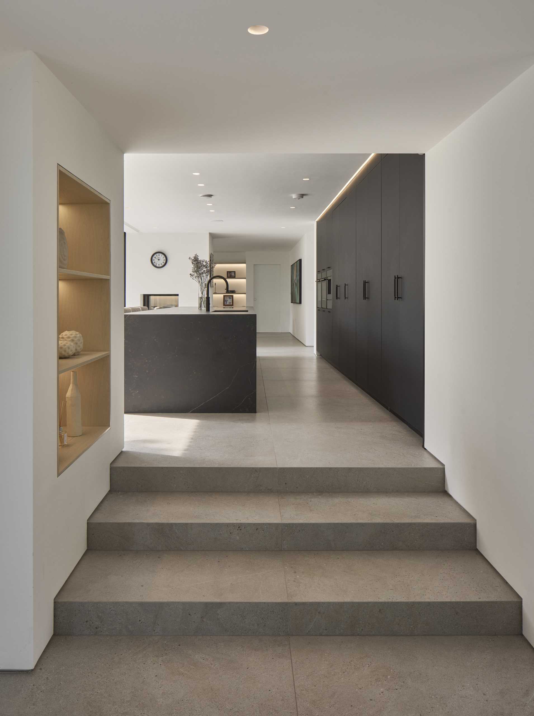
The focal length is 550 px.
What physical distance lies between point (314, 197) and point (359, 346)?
2.32 metres

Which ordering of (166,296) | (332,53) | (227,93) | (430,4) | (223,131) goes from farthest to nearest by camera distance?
(166,296), (223,131), (227,93), (332,53), (430,4)

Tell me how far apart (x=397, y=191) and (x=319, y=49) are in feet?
8.55

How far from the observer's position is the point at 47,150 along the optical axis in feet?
7.43

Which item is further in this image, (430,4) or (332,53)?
(332,53)

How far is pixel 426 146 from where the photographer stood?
3.51m

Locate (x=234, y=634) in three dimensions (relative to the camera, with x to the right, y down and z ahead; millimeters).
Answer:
(-143, 1201, 2406)

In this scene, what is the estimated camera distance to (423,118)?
2.95 metres

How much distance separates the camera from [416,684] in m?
2.07

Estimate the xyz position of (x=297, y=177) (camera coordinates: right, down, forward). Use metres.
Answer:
(0.34, -1.99, 6.10)

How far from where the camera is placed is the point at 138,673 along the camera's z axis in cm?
213

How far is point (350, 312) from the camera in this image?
6.71 meters

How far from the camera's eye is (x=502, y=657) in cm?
227

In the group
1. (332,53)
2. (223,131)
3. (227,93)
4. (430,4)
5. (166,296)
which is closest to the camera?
(430,4)

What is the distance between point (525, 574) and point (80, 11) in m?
2.75

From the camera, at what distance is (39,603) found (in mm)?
2215

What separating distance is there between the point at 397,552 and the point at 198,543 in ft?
3.37

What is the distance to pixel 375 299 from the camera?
5.41 meters

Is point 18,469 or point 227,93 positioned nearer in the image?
point 18,469

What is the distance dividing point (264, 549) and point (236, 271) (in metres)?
13.6

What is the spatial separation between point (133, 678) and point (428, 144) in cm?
327

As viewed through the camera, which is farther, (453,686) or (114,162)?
(114,162)

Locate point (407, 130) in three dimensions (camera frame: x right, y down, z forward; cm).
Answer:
(80, -130, 317)
